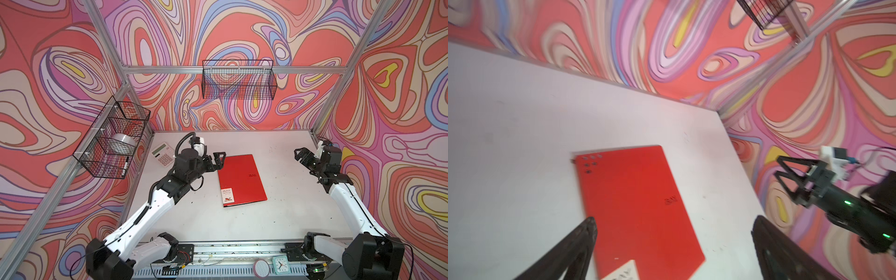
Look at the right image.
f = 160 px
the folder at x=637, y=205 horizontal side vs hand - Left
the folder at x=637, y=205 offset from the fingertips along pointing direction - 7.9 in
